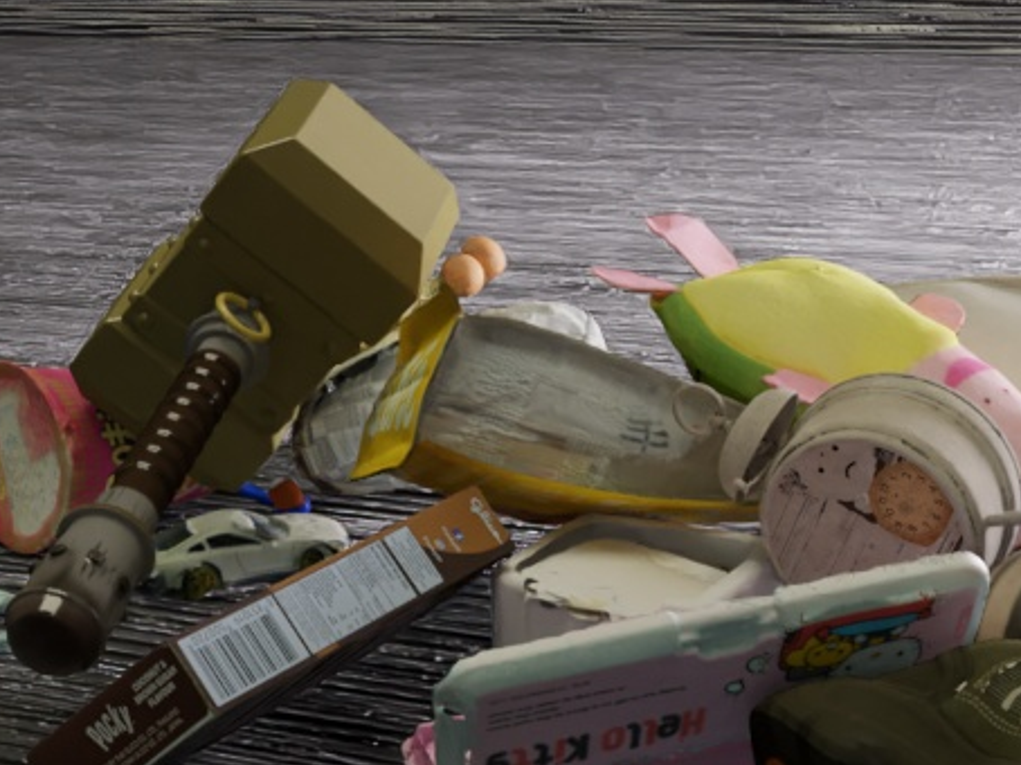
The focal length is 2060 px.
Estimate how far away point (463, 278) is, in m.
1.066
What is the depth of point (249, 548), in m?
0.984
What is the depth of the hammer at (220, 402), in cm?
90.4
